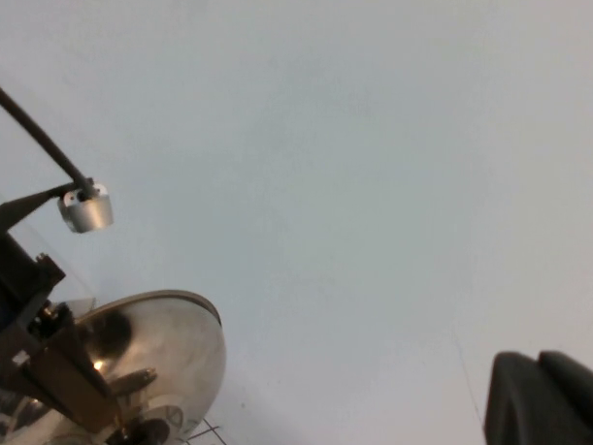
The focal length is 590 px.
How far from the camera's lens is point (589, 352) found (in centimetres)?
48.0

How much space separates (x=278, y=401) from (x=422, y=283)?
0.778 ft

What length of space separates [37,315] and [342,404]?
36.6cm

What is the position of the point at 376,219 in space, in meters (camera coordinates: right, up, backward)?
(0.078, 0.003, -0.574)

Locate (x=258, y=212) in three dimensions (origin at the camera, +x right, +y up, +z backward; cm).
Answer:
(-4.3, 1.1, -66.1)

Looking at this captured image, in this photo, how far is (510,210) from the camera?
1.651 ft

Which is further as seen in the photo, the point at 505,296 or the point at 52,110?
the point at 52,110

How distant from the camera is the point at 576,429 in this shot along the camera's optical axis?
0.280ft

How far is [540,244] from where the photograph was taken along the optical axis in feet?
1.61

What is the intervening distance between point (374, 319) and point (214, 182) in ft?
0.83

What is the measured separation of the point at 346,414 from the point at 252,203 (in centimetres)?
25.0

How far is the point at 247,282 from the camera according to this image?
680mm

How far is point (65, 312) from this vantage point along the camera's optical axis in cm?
34.5

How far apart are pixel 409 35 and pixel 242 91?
0.20 m

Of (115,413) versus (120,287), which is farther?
(120,287)

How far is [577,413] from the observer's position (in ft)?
0.29

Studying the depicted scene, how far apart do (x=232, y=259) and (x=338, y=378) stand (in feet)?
0.61

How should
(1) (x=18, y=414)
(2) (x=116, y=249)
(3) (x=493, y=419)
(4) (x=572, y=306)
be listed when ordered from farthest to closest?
(2) (x=116, y=249) → (4) (x=572, y=306) → (1) (x=18, y=414) → (3) (x=493, y=419)

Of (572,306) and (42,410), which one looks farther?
(572,306)

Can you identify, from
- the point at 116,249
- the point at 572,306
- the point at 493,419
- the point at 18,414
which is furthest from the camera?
the point at 116,249

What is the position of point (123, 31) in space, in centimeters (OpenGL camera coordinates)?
(-20.5, 22.7, -71.1)

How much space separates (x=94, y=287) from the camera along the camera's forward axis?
2.721 feet

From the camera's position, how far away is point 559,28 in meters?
0.47
